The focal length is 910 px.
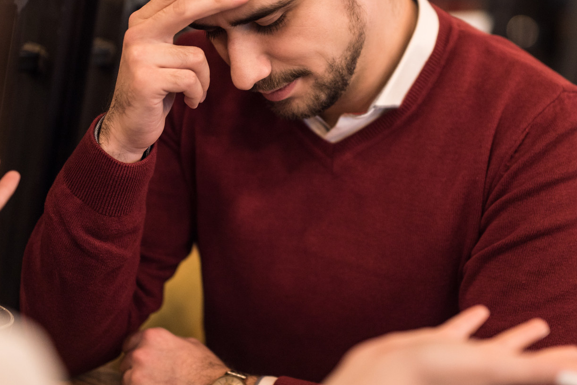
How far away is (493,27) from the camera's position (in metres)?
3.54

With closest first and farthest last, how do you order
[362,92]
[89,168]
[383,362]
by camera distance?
1. [383,362]
2. [89,168]
3. [362,92]

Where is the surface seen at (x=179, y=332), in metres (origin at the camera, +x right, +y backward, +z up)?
(-0.19, -1.60, -0.24)

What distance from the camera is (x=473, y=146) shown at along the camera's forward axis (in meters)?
1.33

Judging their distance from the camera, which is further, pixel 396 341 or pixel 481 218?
pixel 481 218

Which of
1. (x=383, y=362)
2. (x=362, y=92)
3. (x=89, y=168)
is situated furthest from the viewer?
(x=362, y=92)

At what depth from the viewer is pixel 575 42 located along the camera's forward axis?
444 centimetres

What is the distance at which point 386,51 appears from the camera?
1.45m

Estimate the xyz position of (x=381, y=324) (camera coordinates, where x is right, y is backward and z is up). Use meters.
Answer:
(0.14, -1.37, -0.20)

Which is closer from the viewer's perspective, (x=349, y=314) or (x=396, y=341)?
(x=396, y=341)

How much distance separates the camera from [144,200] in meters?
1.29

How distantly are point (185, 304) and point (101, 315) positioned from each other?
1.13ft

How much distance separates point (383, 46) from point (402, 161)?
21cm

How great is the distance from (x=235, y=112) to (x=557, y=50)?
3537 millimetres

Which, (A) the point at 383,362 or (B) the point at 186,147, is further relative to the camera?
(B) the point at 186,147

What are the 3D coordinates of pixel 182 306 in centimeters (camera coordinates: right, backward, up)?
(-19, -160, -20)

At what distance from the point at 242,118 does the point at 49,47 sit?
12.9 inches

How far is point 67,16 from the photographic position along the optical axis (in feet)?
4.76

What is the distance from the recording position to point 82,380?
1.27m

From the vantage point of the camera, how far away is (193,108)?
1.37 m

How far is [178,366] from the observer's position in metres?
1.23

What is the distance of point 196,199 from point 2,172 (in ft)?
1.04

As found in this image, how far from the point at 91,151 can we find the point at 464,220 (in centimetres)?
54
